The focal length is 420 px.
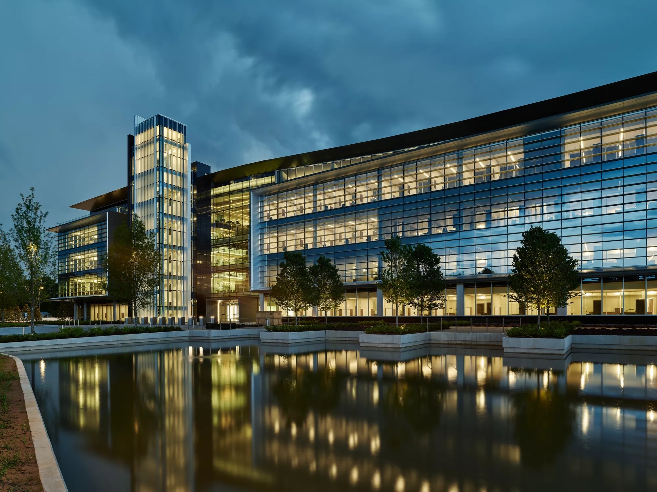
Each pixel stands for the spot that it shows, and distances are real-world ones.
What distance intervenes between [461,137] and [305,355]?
29338 millimetres

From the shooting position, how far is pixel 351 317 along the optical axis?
4919 centimetres

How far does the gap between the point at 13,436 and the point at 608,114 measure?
4445 centimetres

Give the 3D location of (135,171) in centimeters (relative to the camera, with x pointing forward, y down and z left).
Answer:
(6359, -1131, 2912)

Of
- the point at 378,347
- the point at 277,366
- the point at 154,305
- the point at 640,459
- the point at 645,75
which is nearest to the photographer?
the point at 640,459

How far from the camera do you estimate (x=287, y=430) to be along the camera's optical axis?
9.27m

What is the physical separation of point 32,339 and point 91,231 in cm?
5244

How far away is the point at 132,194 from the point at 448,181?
47547 mm

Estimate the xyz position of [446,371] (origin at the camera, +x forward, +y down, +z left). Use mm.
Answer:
(17766, 5273, -4955)

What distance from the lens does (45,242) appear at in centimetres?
3353

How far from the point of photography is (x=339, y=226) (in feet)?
170

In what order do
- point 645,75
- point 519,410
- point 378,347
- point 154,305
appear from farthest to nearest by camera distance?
point 154,305 → point 645,75 → point 378,347 → point 519,410

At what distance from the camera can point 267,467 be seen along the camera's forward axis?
7133 mm

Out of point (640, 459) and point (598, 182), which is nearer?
point (640, 459)

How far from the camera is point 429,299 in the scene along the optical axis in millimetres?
35594

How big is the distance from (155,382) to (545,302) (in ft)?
75.5

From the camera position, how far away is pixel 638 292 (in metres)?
35.5

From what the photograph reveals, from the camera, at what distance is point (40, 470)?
6.38m

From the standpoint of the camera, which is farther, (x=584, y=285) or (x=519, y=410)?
(x=584, y=285)

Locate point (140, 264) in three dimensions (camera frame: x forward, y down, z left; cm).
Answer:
(4125, 185, 1841)

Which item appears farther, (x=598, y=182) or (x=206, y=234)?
(x=206, y=234)

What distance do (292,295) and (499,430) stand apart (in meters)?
27.3

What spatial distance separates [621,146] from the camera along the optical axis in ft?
119
